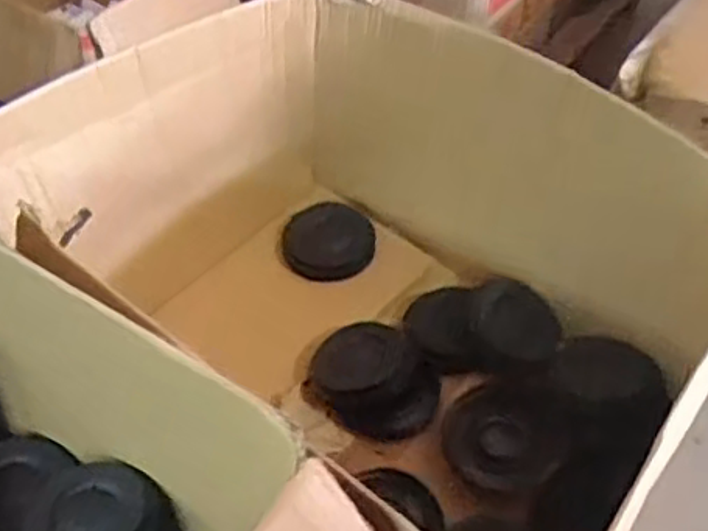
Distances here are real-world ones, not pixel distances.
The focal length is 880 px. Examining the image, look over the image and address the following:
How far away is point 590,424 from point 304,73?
20.38 inches

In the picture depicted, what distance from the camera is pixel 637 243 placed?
1.04m

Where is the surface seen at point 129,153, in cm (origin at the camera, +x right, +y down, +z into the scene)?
(-26.1, -13.1, 102.0)

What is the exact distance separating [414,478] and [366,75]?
0.46 metres

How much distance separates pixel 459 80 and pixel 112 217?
44.5cm

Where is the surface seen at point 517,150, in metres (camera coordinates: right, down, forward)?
(0.191, -0.135, 1.033)

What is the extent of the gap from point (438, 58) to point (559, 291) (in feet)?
1.19

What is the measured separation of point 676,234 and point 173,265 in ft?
2.03

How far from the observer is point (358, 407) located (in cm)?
104.4

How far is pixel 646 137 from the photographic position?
35.98 inches

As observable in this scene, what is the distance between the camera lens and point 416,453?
973mm

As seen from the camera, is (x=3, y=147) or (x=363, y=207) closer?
(x=3, y=147)

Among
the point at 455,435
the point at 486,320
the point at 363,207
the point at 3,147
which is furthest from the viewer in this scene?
the point at 363,207

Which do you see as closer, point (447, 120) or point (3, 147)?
point (3, 147)

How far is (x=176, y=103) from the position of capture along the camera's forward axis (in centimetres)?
101.5

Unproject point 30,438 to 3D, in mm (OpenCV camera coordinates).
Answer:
(-338, 180, 916)

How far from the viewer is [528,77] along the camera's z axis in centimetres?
94.0

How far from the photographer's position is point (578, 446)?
0.97 meters

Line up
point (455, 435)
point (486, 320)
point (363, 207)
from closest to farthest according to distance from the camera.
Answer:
point (455, 435)
point (486, 320)
point (363, 207)

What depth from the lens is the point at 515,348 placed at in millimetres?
1079

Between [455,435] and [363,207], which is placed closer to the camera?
[455,435]

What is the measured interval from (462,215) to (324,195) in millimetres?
192

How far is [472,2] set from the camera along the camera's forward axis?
1812mm
